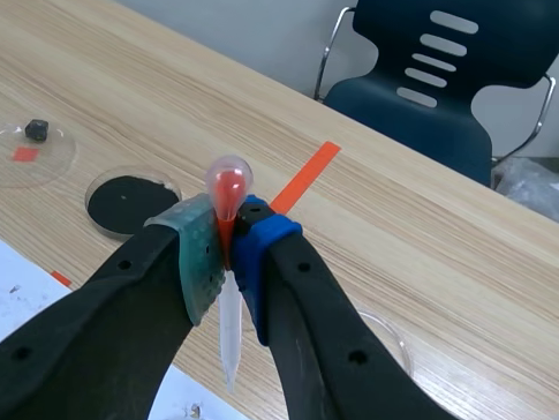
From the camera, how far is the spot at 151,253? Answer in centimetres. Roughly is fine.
That's 9 centimetres.

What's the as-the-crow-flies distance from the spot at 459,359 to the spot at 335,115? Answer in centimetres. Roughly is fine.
roughly 33 centimetres

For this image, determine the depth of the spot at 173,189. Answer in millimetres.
Maybe 455 millimetres.

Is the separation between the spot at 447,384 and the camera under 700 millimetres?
yes

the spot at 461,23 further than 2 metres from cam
no

